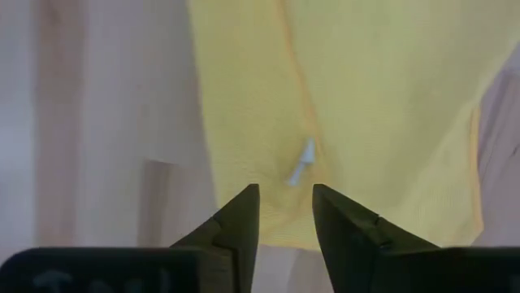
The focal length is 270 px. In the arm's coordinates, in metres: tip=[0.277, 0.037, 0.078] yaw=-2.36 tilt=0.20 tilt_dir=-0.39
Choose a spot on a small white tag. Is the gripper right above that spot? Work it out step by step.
Small white tag: pixel (301, 168)
Spot straight below the gripper: (284, 152)
Gap right in the picture ~ 0.013 m
Gap up in the picture ~ -0.013 m
Picture right, in the arm's axes = (cos(yaw), sin(yaw)) = (cos(-2.36), sin(-2.36)) = (-0.710, -0.704)
Picture up, in the arm's axes = (-sin(yaw), cos(yaw)) = (0.704, -0.710)
Move = gap right * picture right + gap up * picture up = 0.013 * (-0.710, -0.704) + (-0.013) * (0.704, -0.710) = (-0.018, 0.000) m
Target = tip + move = (0.277, 0.037) + (-0.018, 0.000) = (0.259, 0.037) m
Distance to move = sqrt((-0.018)**2 + 0.000**2) = 0.018 m
Lined up (within 0.02 m)? 0.018 < 0.02, so yes
